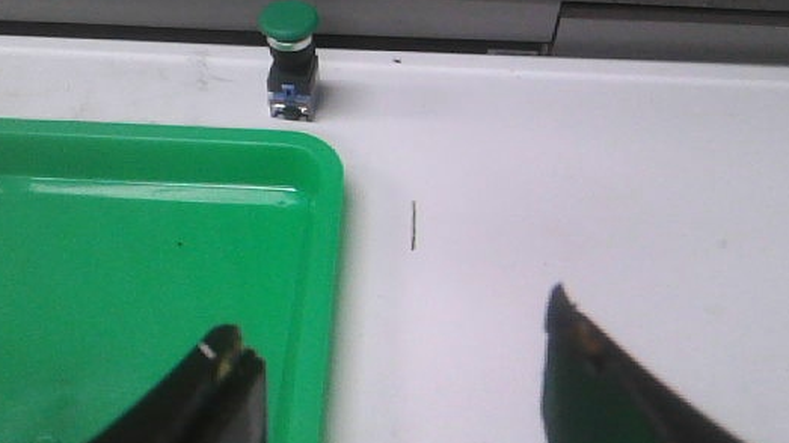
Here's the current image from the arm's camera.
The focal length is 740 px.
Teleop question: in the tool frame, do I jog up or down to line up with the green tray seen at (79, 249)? down
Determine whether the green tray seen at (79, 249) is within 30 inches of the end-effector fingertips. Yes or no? Yes
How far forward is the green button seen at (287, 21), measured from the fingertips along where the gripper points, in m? 0.371
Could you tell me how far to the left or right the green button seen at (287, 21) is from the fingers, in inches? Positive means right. -2.6
